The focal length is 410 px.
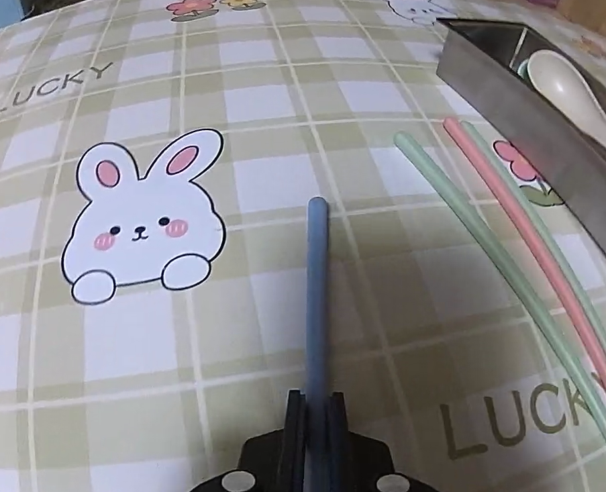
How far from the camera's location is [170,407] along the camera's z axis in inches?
4.84

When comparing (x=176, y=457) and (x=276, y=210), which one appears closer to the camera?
(x=176, y=457)

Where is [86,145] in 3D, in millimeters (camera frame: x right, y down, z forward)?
(-113, -55, 192)

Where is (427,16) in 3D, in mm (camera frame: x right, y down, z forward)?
(109, -211, 321)

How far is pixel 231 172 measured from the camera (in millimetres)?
183

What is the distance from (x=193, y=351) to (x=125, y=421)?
0.112 feet

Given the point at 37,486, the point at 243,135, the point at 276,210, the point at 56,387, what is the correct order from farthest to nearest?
the point at 243,135 → the point at 276,210 → the point at 56,387 → the point at 37,486

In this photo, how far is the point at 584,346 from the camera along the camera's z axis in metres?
0.145

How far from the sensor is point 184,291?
0.148 metres

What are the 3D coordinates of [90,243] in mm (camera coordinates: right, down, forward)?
(-89, -3, 157)

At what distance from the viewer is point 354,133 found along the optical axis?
0.205m

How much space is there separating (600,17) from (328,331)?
2.128 ft

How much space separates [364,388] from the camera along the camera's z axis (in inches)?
5.18

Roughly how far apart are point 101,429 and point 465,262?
0.154 meters

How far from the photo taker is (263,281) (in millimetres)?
152

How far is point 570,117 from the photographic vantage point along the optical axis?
21.8cm

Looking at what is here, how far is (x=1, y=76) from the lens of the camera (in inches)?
9.55

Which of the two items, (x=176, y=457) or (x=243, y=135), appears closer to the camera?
(x=176, y=457)

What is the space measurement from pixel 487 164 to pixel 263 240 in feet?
0.401

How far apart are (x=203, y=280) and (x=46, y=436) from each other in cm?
8.3

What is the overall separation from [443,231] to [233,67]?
16.1cm

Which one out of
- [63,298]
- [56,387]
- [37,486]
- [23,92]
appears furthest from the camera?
[23,92]
